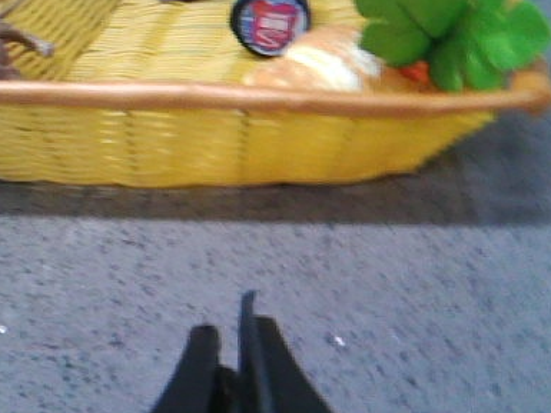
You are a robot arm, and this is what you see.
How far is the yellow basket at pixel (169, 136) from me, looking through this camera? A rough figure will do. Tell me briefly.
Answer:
The camera is 28 cm from the yellow basket at pixel (169, 136).
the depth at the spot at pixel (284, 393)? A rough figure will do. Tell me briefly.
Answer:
Close to 9 cm.
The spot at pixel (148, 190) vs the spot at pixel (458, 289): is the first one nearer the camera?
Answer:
no
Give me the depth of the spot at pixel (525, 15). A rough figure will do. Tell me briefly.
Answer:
Somewhere near 26 cm.
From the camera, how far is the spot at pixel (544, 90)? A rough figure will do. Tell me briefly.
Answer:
26 cm from the camera.
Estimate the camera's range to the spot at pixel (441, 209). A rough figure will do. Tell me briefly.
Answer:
I'd estimate 30 cm.
